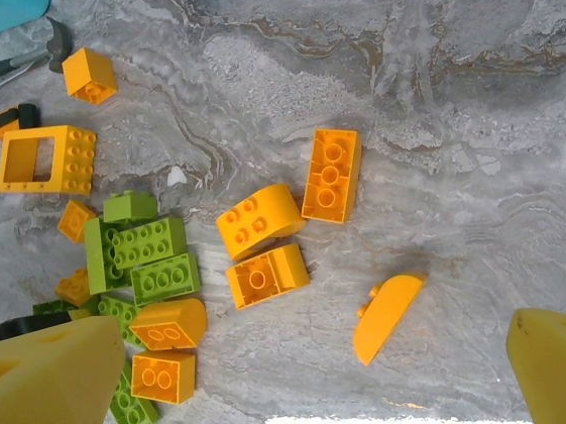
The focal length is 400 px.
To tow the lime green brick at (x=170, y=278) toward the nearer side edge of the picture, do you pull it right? no
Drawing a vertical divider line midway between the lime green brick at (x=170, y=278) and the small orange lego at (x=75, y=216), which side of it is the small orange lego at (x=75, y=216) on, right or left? left
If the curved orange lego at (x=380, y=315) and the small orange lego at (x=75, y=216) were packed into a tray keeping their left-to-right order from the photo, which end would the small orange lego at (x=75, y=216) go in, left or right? left
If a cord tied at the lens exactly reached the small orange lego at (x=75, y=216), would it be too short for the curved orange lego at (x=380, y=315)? no
